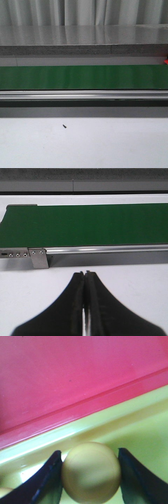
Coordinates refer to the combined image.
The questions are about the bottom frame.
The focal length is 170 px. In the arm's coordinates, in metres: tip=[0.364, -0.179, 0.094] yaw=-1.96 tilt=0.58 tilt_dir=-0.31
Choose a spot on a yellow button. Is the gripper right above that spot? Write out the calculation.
Yellow button: at (91, 472)
Spot straight below the gripper: (93, 463)
Error right in the picture: about 0.000 m
Error up in the picture: about -0.004 m
Picture right, in the arm's axes = (cos(yaw), sin(yaw)) = (cos(-1.96), sin(-1.96)) = (-0.379, -0.925)
Picture up, in the arm's axes = (-sin(yaw), cos(yaw)) = (0.925, -0.379)
Move = error right * picture right + error up * picture up = 0.000 * (-0.379, -0.925) + (-0.004) * (0.925, -0.379) = (-0.004, 0.002) m
Target = tip + move = (0.364, -0.179) + (-0.004, 0.002) = (0.360, -0.177) m
Length of the move = sqrt((-0.004)^2 + 0.002^2) = 0.004 m
Lined up (within 0.02 m)? 0.004 < 0.02, so yes
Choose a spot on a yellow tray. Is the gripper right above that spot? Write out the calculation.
Yellow tray: at (160, 430)
Spot straight below the gripper: (93, 463)
Error right in the picture: about 0.072 m
Error up in the picture: about 0.031 m
Picture right, in the arm's axes = (cos(yaw), sin(yaw)) = (cos(-1.96), sin(-1.96)) = (-0.379, -0.925)
Picture up, in the arm's axes = (-sin(yaw), cos(yaw)) = (0.925, -0.379)
Move = error right * picture right + error up * picture up = 0.072 * (-0.379, -0.925) + 0.031 * (0.925, -0.379) = (0.001, -0.078) m
Target = tip + move = (0.364, -0.179) + (0.001, -0.078) = (0.365, -0.257) m
Length of the move = sqrt(0.001^2 + (-0.078)^2) = 0.078 m
Lined up (within 0.02 m)? 0.078 >= 0.02, so no
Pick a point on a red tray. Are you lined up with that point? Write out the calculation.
Red tray: at (65, 378)
Spot straight below the gripper: (93, 463)
Error right in the picture: about -0.035 m
Error up in the picture: about 0.097 m
Picture right, in the arm's axes = (cos(yaw), sin(yaw)) = (cos(-1.96), sin(-1.96)) = (-0.379, -0.925)
Picture up, in the arm's axes = (-sin(yaw), cos(yaw)) = (0.925, -0.379)
Move = error right * picture right + error up * picture up = -0.035 * (-0.379, -0.925) + 0.097 * (0.925, -0.379) = (0.103, -0.004) m
Target = tip + move = (0.364, -0.179) + (0.103, -0.004) = (0.467, -0.183) m
Length of the move = sqrt(0.103^2 + (-0.004)^2) = 0.103 m
Lined up (within 0.02 m)? 0.103 >= 0.02, so no
